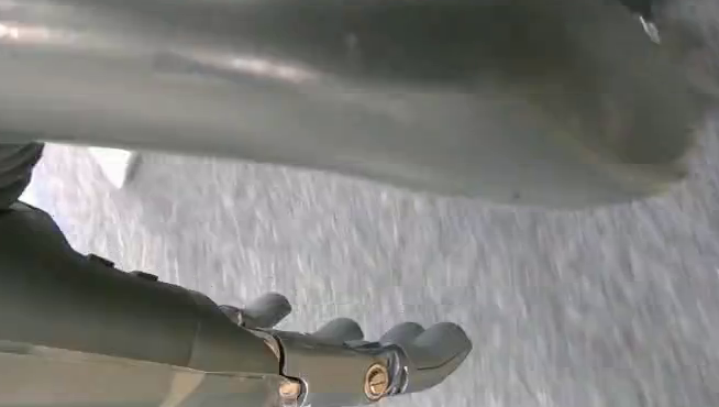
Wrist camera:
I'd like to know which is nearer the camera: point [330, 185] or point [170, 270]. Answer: point [330, 185]
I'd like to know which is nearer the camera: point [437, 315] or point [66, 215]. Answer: point [437, 315]
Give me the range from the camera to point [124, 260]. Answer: approx. 1063 millimetres
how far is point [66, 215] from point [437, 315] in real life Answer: approx. 1105 millimetres
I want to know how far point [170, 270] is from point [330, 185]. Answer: approx. 440 millimetres
